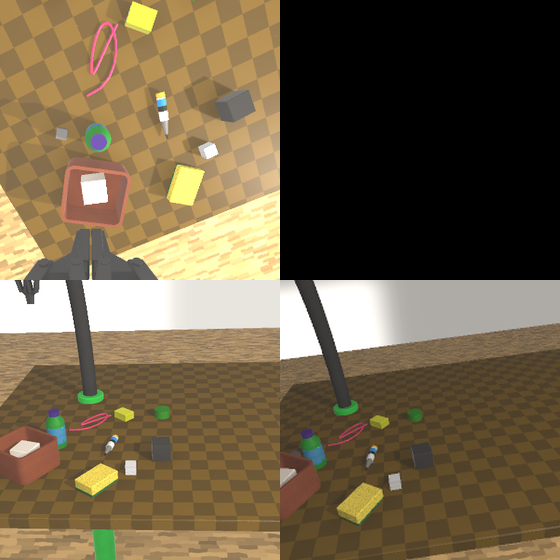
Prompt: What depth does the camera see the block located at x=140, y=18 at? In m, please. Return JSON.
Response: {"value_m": 0.470}

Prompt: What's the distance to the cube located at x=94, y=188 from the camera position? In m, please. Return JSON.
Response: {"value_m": 0.468}

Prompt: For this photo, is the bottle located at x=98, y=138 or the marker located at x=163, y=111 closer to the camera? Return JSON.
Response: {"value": "bottle"}

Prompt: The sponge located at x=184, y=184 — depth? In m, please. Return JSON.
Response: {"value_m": 0.544}

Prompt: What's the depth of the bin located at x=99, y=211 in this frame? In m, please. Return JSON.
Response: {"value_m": 0.520}

